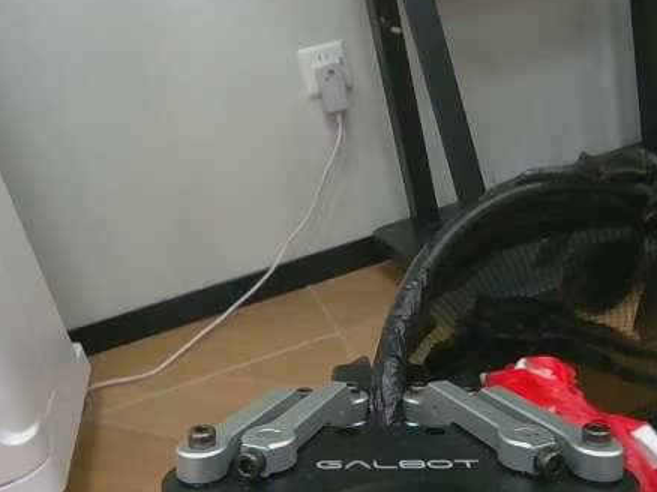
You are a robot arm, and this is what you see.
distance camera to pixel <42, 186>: 1028 millimetres
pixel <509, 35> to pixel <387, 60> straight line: 343 millimetres
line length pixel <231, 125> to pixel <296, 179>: 155 millimetres
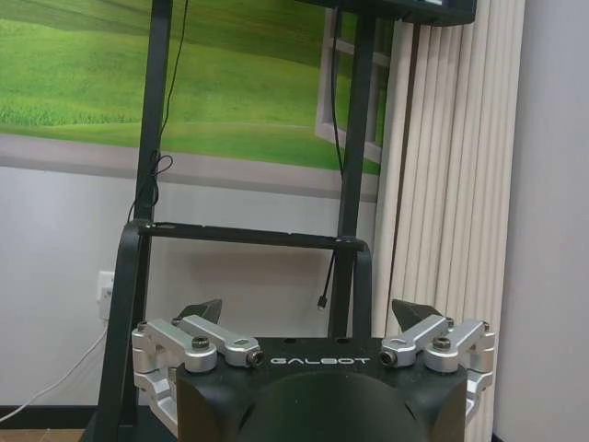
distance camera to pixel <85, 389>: 985 millimetres
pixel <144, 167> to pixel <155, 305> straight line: 400 millimetres
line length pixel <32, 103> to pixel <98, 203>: 304 millimetres
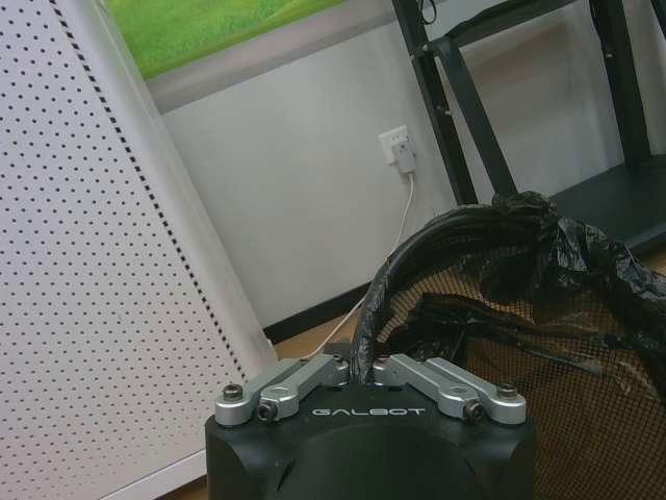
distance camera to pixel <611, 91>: 1121 millimetres
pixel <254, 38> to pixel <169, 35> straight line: 205 millimetres
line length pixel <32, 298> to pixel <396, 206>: 878 millimetres
